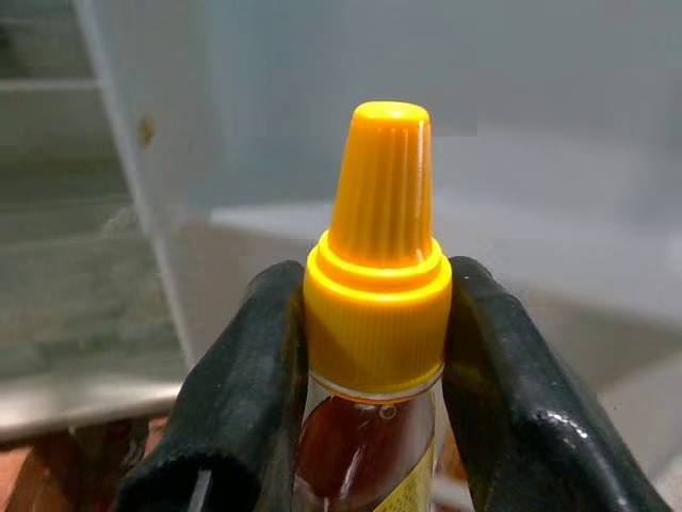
(1) How far does the yellow-capped bottle @ (374, 288) lie from the point of view of this shot? Give it in centimeters. Digits only.
Solution: 7.1
(2) The yellow-capped bottle @ (374, 288) to the spot at pixel (364, 296), how far? Give it in centimeters. Digits only.
Solution: 0.2
(3) Between the spot at pixel (490, 253) and the spot at pixel (450, 364), what's the distance? Give it in centimeters. Digits only.
Solution: 17.5
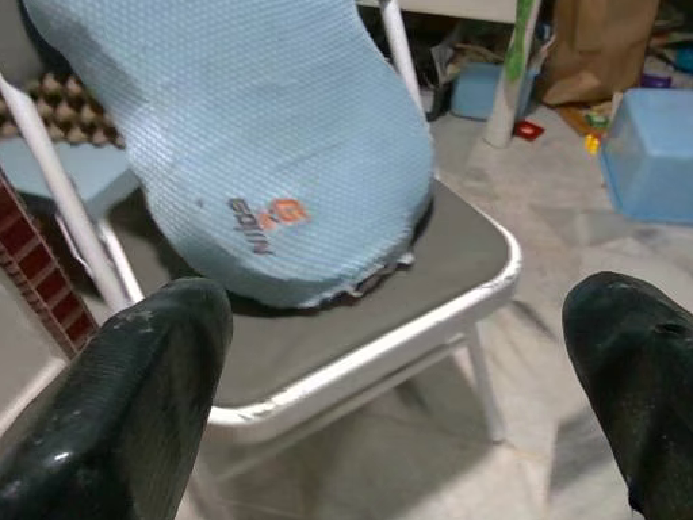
(4) How far does the white folding chair @ (471, 301) lie from the point of view of this shot? Give it in centimeters. Digits only.
Solution: 55.6
(5) The white folding chair @ (471, 301) to the spot at pixel (508, 505), how far? Give it in centimeters. Digits only.
Solution: 41.9
(6) Between the spot at pixel (468, 394) and the light blue cushion @ (221, 117), what's the distance? Give it in centimeters. Digits only.
Solution: 63.2
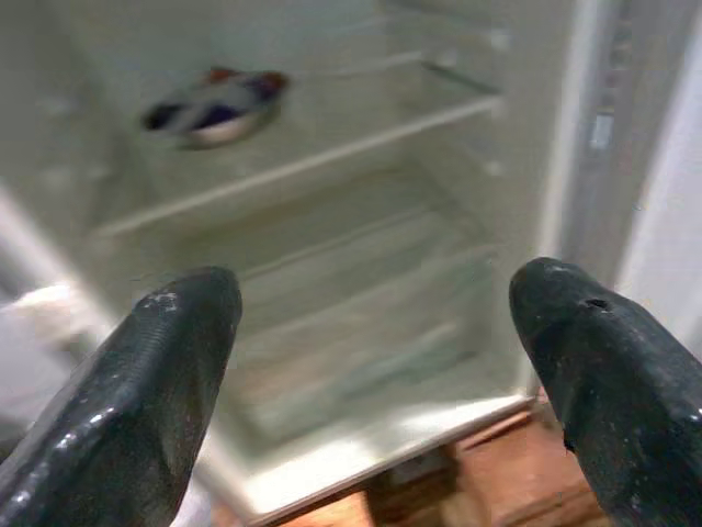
(7) How far does the spot at pixel (197, 314) lie from the point of view of this shot? Give it in centimeters. Digits only.
Solution: 7.5
(8) The spot at pixel (373, 443) to the spot at pixel (241, 412), how far? Give it in centimeters. Digits only.
Solution: 18.4
(9) Between the spot at pixel (218, 279) and the spot at pixel (197, 314), what's the distance? Give it in centimeters. Digits only.
Solution: 1.5
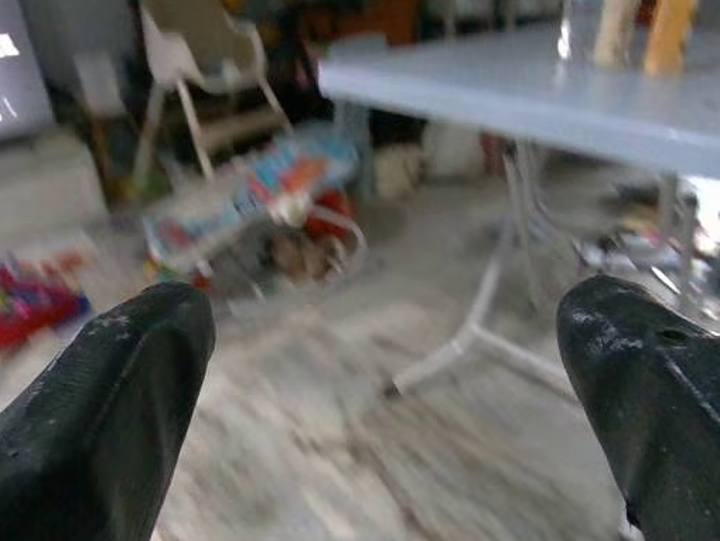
(10) How far does the spot at pixel (405, 445) lie from the point of view of this shot? Give it in centimeters. Digits only.
Solution: 117.5
(11) The spot at pixel (531, 359) to the spot at pixel (362, 72), how far? Give it in centimeters. Digits only.
Solution: 67.0
(12) Between the spot at pixel (405, 445) and the spot at pixel (634, 388), what's the distance? Give it in centimeters. Digits only.
Solution: 115.1
